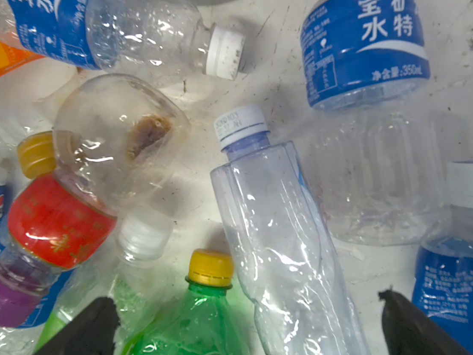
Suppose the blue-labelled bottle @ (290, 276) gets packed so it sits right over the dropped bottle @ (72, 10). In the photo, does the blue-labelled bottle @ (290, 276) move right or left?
left

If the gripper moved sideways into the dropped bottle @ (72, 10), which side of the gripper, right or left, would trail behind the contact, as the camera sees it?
right

